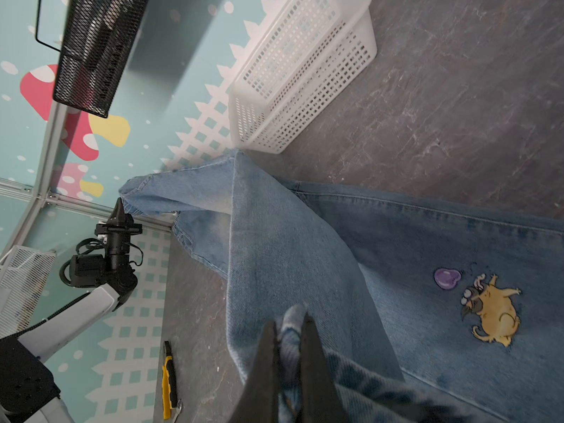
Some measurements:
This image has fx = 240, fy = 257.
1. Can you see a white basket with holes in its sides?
Yes, there is a white basket with holes in its sides.
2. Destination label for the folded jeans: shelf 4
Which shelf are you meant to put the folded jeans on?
The folded jeans should go on shelf 4.
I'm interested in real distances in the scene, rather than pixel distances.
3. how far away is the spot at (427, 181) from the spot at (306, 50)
18.2 in
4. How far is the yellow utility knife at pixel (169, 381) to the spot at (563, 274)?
30.8 in
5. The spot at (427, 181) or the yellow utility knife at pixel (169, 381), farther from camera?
The yellow utility knife at pixel (169, 381)
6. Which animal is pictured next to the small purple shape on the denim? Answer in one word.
Dog
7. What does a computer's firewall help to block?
Unauthorized network traffic
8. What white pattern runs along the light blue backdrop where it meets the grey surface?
A picket fence
